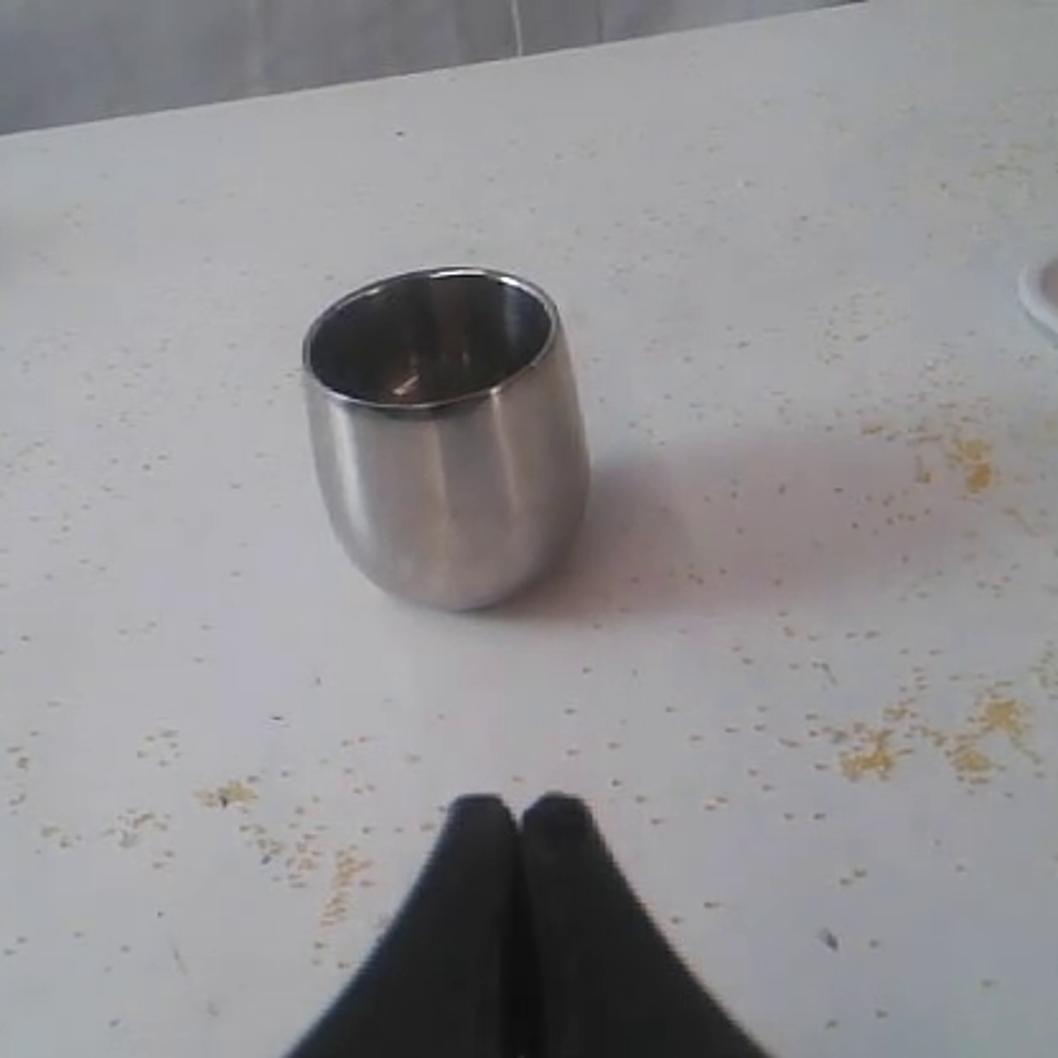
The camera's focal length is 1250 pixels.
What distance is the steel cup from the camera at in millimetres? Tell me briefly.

It's about 304 millimeters away.

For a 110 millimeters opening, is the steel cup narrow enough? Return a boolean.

True

